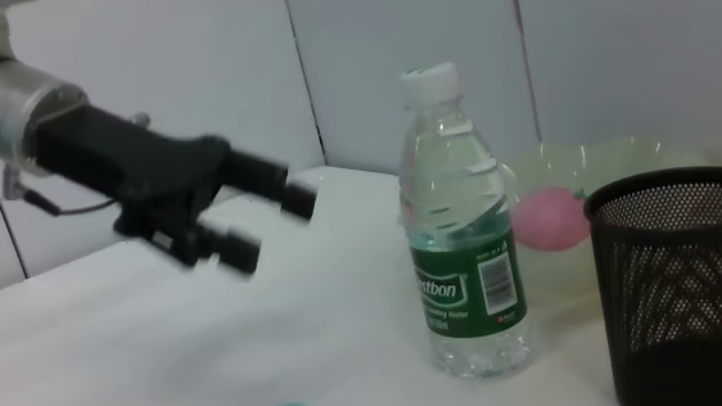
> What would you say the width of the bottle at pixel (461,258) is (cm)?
About 6.0 centimeters.
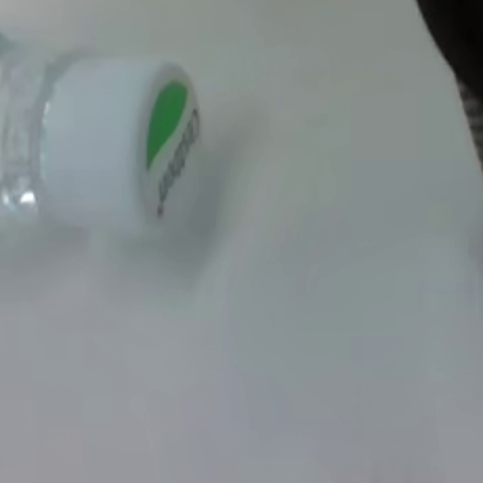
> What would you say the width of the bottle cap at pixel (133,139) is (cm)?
About 2.7 centimeters.
